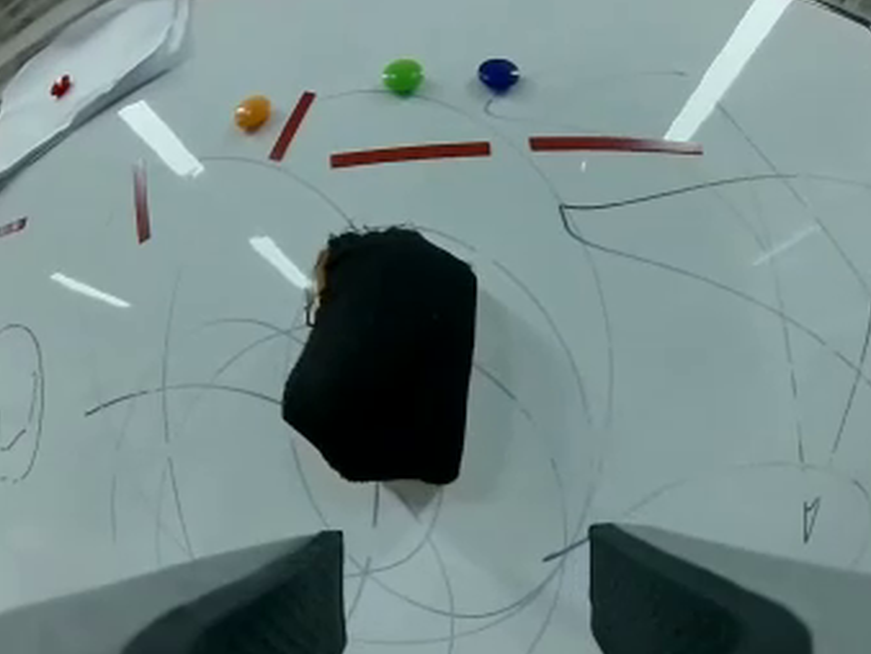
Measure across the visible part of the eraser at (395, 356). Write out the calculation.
True size ≈ 7.2 cm
Edge pixels: (305, 347), (472, 365)
Size in the image = √((472 - 305)² + (365 - 347)²) = 168 px
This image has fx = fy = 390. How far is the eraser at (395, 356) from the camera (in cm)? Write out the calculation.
Depth = focal length × true size / size in the image = 390 × 7.2 / 168 = 16.7 cm
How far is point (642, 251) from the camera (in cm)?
22.7
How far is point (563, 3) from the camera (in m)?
0.278
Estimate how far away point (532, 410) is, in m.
0.207
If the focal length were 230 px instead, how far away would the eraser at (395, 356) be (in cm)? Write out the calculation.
Depth = focal length × true size / size in the image = 230 × 7.2 / 168 = 9.9 cm
